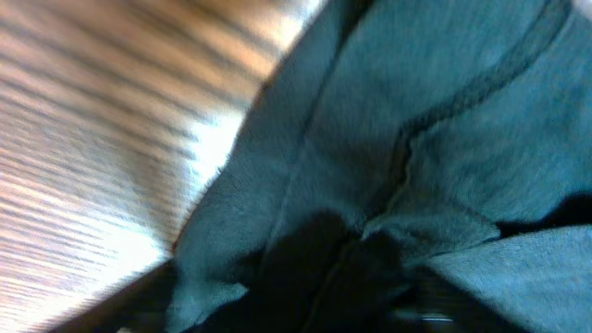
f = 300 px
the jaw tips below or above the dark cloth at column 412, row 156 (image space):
Below
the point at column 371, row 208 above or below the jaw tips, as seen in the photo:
Above
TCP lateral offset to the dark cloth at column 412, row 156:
Right 0.028 meters
